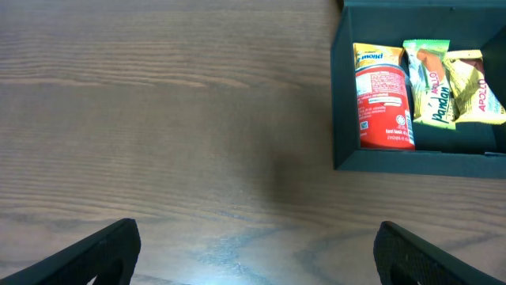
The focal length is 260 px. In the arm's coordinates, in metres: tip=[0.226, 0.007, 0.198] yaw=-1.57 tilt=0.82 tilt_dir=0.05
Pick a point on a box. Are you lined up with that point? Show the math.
Box: pixel (451, 17)
Spot straight below the gripper: (262, 238)
Gap right in the image ~ 0.221 m
Gap up in the image ~ 0.243 m
Image right, in the arm's axes = (cos(yaw), sin(yaw)) = (cos(-1.57), sin(-1.57)) = (0.001, -1.000)
Image up, in the arm's axes = (-sin(yaw), cos(yaw)) = (1.000, 0.001)
Move = gap right * image right + gap up * image up = 0.221 * (0.001, -1.000) + 0.243 * (1.000, 0.001) = (0.243, -0.221) m
Target = tip + move = (0.226, 0.007) + (0.243, -0.221) = (0.469, -0.214) m
Length of the move = sqrt(0.243**2 + (-0.221)**2) = 0.328 m
Lined up (within 0.02 m)? 0.328 >= 0.02, so no
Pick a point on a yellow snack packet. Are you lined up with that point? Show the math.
Yellow snack packet: pixel (478, 105)
Spot straight below the gripper: (262, 238)
Gap right in the image ~ 0.247 m
Gap up in the image ~ 0.144 m
Image right, in the arm's axes = (cos(yaw), sin(yaw)) = (cos(-1.57), sin(-1.57)) = (0.001, -1.000)
Image up, in the arm's axes = (-sin(yaw), cos(yaw)) = (1.000, 0.001)
Move = gap right * image right + gap up * image up = 0.247 * (0.001, -1.000) + 0.144 * (1.000, 0.001) = (0.144, -0.247) m
Target = tip + move = (0.226, 0.007) + (0.144, -0.247) = (0.370, -0.240) m
Length of the move = sqrt(0.144**2 + (-0.247)**2) = 0.286 m
Lined up (within 0.02 m)? 0.286 >= 0.02, so no
